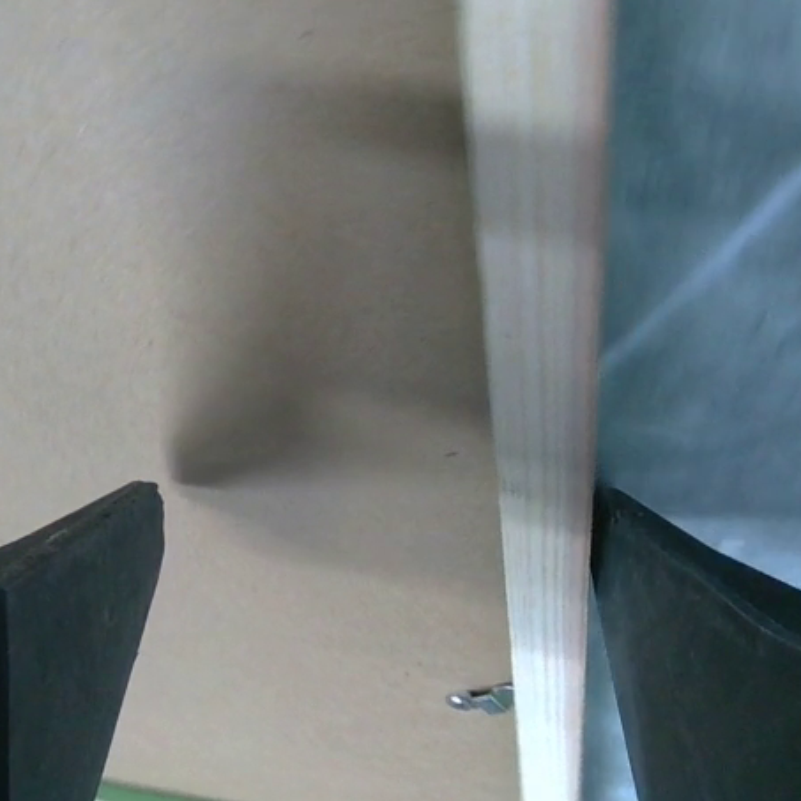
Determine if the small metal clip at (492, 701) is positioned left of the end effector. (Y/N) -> N
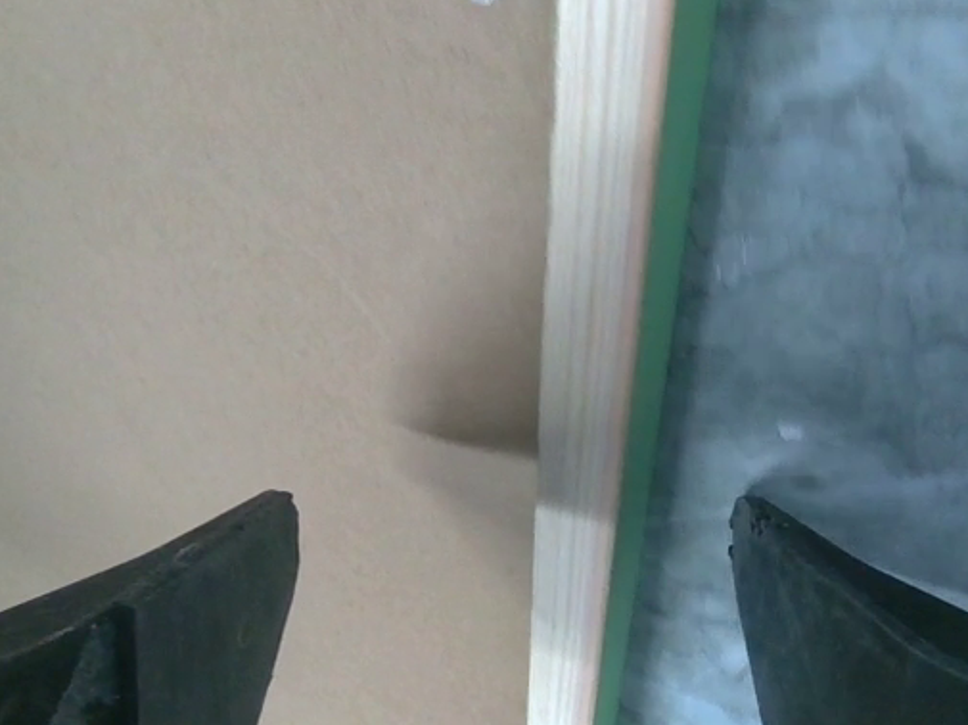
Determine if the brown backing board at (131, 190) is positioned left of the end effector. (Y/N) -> Y
